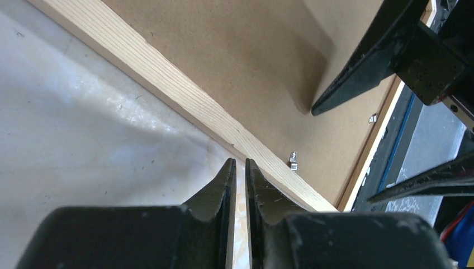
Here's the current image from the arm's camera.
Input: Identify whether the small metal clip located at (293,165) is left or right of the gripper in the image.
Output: right
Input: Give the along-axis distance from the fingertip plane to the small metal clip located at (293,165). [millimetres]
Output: 32 millimetres
